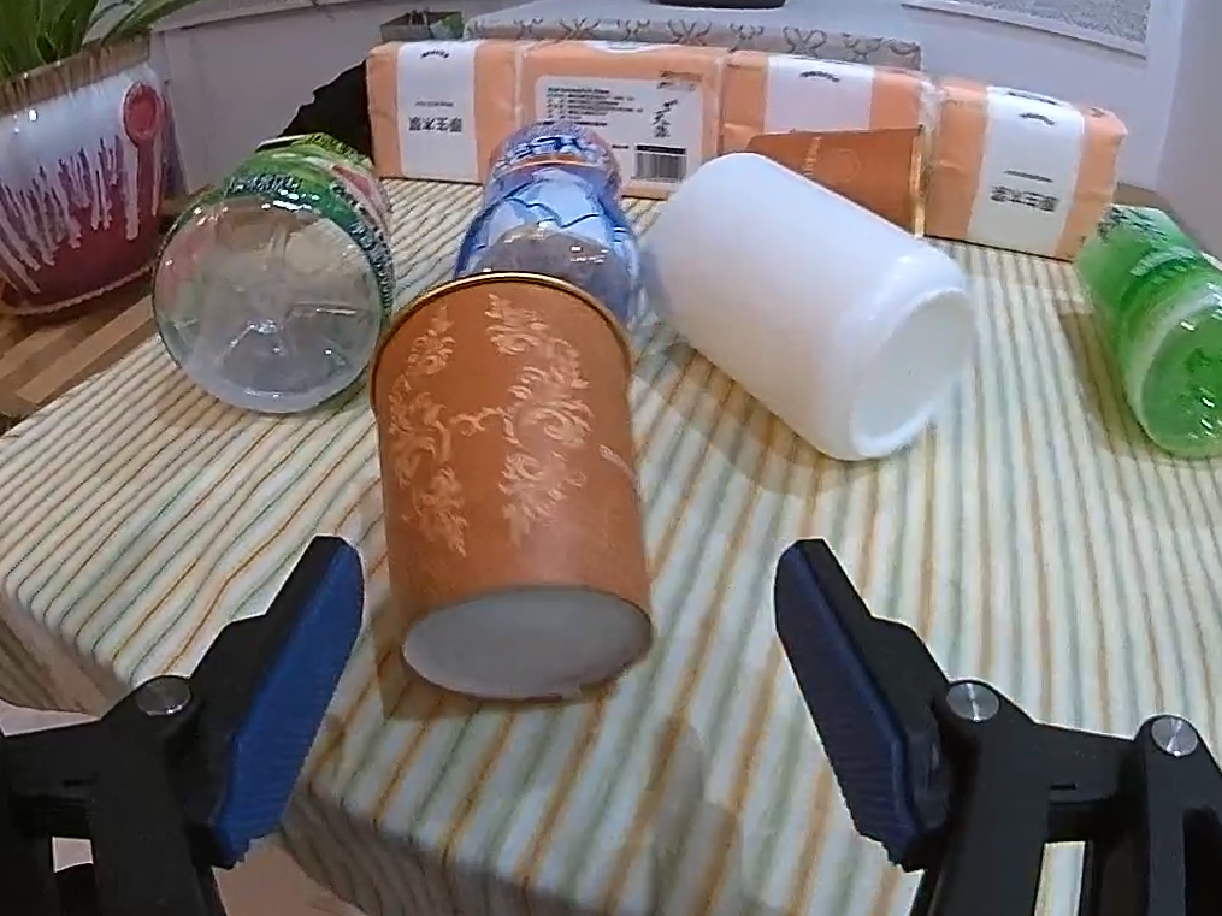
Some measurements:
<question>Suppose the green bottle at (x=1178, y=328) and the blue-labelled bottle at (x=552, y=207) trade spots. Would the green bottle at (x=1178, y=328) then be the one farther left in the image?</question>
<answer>yes</answer>
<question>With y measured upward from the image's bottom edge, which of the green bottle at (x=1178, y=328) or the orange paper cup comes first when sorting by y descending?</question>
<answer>the green bottle</answer>
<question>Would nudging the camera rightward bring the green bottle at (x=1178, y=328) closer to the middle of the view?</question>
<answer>yes</answer>
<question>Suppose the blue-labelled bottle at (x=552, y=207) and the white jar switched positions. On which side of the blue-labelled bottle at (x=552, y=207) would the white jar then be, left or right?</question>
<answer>left</answer>
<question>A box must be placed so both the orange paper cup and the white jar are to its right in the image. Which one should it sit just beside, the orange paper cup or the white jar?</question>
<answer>the orange paper cup</answer>
